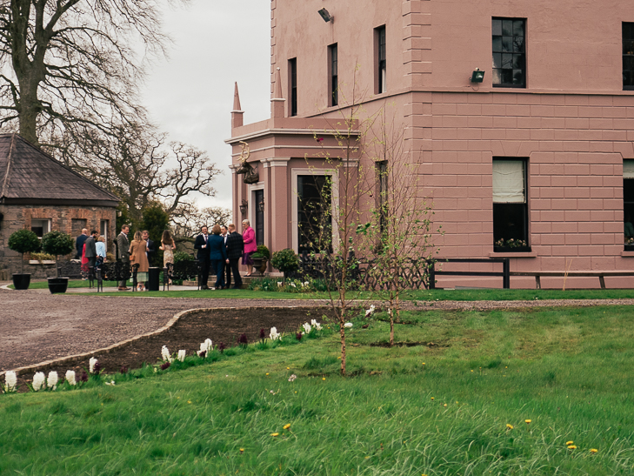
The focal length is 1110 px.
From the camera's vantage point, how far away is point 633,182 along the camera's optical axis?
29.1 meters

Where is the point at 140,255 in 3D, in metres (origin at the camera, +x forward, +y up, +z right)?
(33.21, -0.49, -5.03)

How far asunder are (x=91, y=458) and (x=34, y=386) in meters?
4.19

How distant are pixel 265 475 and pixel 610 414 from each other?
11.0 ft

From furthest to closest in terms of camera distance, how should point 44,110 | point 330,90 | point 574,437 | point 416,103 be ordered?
point 44,110, point 330,90, point 416,103, point 574,437

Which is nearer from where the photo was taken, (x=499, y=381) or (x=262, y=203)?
(x=499, y=381)

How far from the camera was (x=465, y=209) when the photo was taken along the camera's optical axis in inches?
1107

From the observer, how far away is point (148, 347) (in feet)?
53.3

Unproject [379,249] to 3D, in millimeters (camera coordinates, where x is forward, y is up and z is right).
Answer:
(16212, -162, 926)

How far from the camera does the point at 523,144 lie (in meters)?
28.3

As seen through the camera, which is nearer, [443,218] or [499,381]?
[499,381]

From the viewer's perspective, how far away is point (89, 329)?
19017mm

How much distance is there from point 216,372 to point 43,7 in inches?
1376

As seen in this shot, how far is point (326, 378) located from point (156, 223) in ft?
95.5

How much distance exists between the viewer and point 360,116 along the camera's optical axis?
29831 millimetres

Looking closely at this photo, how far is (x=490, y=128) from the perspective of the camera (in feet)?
92.7

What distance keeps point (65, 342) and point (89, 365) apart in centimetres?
372

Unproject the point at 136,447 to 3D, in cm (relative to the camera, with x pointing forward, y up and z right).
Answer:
(801, -145, -123)

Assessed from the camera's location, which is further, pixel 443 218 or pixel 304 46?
pixel 304 46

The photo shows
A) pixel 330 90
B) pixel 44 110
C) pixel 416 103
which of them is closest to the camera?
pixel 416 103

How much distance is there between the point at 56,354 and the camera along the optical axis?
614 inches

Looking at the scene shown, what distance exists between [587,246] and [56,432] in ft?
71.5

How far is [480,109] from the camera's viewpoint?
28.2 meters
